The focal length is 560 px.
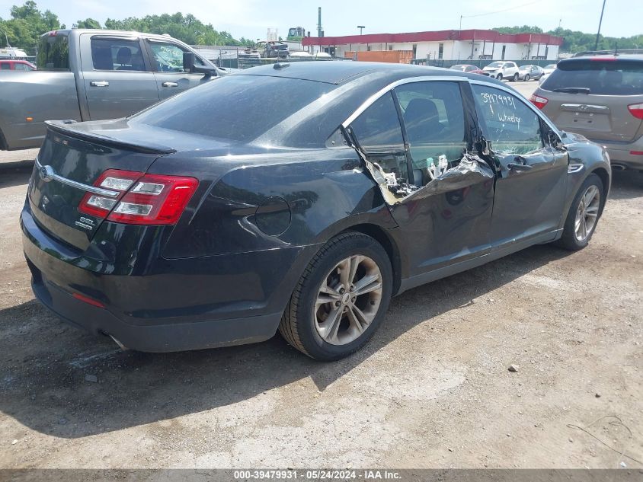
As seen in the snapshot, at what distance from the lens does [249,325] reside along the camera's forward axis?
2.84 metres

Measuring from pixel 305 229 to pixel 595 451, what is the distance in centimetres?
175

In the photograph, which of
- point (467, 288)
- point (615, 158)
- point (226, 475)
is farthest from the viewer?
point (615, 158)

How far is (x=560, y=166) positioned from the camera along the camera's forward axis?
15.4 feet

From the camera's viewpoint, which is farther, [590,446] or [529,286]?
[529,286]

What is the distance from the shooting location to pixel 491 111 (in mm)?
4142

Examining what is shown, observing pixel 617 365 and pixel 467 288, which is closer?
pixel 617 365

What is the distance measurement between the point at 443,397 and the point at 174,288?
5.06ft

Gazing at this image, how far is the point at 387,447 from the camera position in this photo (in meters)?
2.59

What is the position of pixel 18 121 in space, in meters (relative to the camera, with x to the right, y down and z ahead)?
(-4.01, -1.58, 7.34)

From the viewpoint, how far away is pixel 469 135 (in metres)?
3.90

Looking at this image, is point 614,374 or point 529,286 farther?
point 529,286

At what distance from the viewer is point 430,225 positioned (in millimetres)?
3579

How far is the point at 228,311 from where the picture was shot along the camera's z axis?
2.75 meters

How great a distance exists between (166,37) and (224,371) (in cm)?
719

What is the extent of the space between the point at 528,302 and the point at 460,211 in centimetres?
104

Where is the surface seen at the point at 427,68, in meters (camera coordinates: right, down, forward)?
(0.76, -1.24, 3.99)

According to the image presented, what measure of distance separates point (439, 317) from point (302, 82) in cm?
187

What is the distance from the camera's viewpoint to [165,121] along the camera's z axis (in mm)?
3419

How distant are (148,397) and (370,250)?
4.77 ft

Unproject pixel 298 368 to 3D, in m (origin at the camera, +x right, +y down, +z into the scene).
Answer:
(-0.14, 0.74, 3.23)

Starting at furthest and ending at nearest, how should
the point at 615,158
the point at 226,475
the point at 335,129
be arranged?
the point at 615,158, the point at 335,129, the point at 226,475

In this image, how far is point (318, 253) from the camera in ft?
9.74
